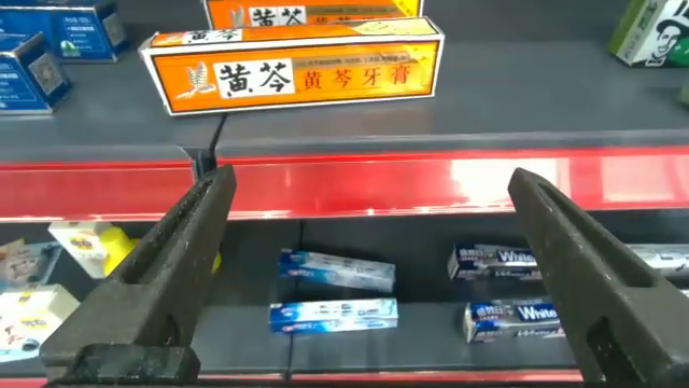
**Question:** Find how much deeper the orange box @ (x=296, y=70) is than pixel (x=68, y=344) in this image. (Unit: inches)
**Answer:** 7.2

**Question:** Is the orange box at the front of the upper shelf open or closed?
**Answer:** Closed

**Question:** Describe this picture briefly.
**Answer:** Two dark gripper fingers reach toward a store shelf with a red edge, with an orange toothpaste box on top and more boxes and packets on the shelf below.

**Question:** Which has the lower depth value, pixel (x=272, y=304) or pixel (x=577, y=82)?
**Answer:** pixel (x=577, y=82)

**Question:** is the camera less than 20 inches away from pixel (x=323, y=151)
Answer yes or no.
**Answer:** yes

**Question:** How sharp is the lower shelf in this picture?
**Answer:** Somewhat blurry

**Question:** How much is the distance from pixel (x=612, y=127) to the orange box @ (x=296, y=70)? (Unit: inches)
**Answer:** 8.5

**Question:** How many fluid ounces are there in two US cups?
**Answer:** 16 fluid ounces

